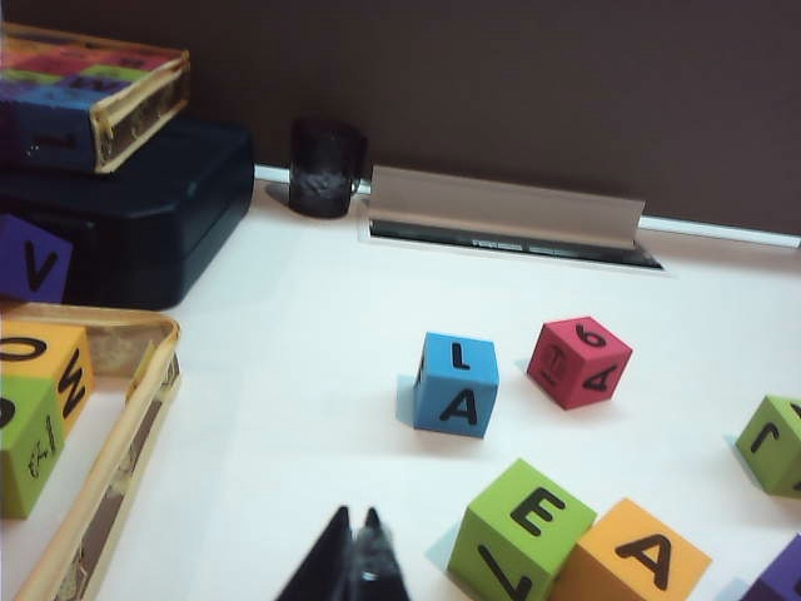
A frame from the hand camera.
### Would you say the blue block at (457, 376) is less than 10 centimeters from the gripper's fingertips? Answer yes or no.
No.

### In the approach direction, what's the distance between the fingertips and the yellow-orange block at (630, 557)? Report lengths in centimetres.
About 11.7 centimeters.

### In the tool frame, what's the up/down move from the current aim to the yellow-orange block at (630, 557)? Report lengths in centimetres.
Down 16.1 centimeters.

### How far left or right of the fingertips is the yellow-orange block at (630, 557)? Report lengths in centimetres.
Right 11.3 centimeters.

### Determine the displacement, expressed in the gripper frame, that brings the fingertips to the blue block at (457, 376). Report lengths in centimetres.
Right 3.7 centimeters, down 14.5 centimeters, forward 24.0 centimeters.

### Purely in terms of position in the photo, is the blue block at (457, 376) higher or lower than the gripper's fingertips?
Higher.

